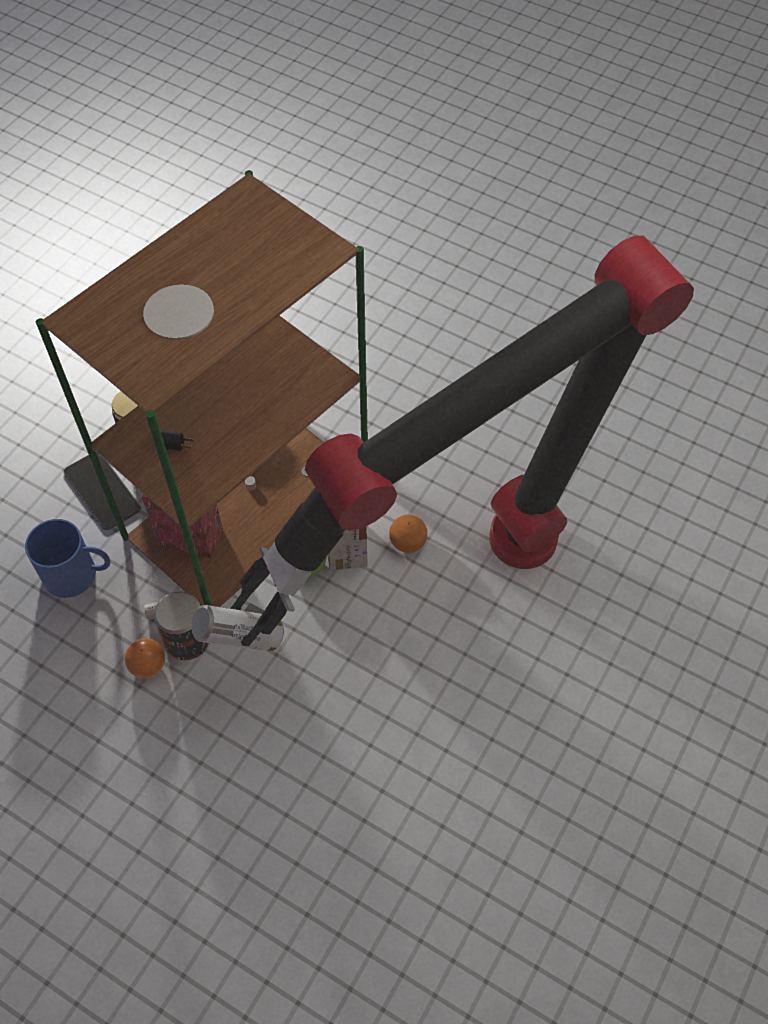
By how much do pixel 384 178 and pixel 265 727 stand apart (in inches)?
49.29

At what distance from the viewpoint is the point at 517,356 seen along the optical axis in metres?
1.469

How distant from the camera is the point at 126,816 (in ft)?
5.591

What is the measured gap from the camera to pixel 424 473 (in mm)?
2025

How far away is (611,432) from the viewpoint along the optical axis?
2071mm

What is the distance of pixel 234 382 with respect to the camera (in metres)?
1.768

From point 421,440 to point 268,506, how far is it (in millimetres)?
569

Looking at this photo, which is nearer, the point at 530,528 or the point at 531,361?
the point at 531,361

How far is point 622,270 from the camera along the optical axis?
1.458 m

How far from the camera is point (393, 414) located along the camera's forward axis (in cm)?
209.2

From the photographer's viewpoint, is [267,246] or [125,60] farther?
[125,60]

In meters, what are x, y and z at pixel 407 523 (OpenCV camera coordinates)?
(0.040, 0.019, 1.900)

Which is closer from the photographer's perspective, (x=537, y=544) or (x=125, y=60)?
(x=537, y=544)

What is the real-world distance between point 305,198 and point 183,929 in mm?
1487

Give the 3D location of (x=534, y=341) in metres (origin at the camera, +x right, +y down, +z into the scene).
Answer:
(0.197, -0.223, 1.469)

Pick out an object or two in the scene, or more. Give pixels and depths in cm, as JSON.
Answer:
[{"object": "charger", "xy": [175, 440], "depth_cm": 168.0}, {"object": "can", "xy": [178, 625], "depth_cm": 174.8}]

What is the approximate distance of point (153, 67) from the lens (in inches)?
102.56

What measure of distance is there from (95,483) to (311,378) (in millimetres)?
490
